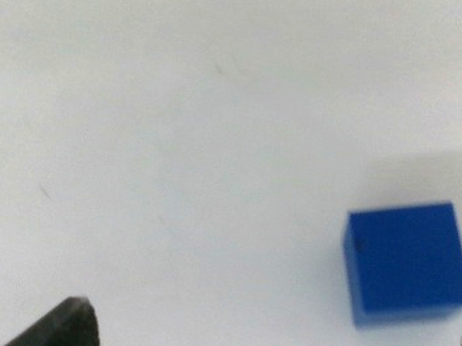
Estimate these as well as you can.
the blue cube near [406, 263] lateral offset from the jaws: Right by 0.066m
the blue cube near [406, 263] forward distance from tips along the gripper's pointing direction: 0.154m
